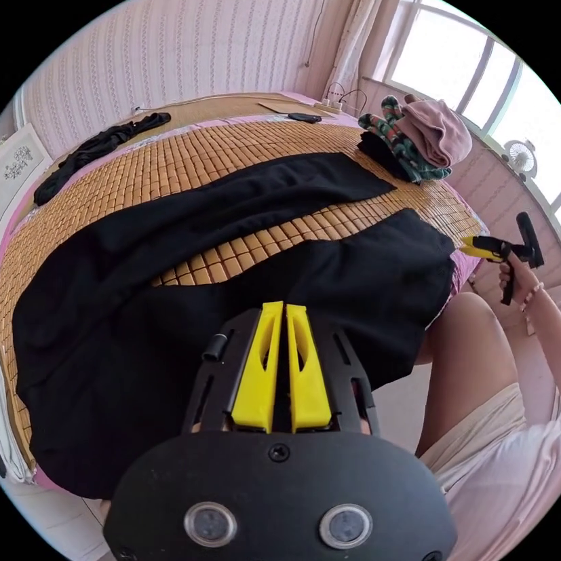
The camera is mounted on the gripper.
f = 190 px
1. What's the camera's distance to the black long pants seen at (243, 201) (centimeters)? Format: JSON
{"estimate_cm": 36.3}
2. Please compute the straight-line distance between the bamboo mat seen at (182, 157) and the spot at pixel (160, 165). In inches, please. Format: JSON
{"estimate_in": 3.0}
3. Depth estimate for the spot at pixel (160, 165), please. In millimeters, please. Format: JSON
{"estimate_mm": 493}
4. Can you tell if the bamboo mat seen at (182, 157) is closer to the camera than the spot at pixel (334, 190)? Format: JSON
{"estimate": false}
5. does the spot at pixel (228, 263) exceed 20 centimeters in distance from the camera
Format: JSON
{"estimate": true}
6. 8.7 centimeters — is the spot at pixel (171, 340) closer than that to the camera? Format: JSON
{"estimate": false}
